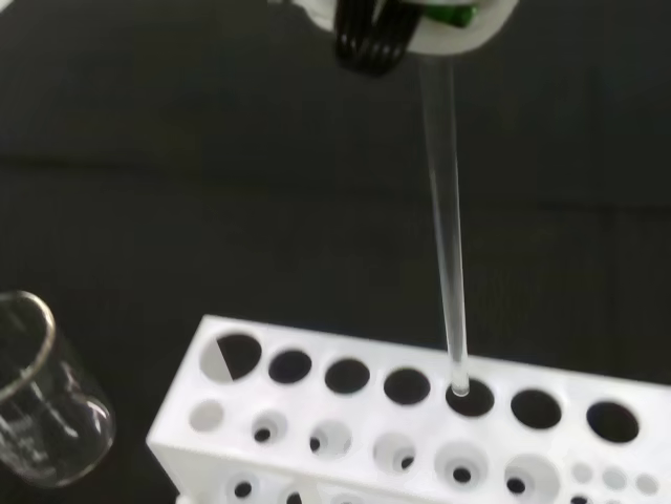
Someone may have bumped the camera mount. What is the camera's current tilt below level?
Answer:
47 degrees
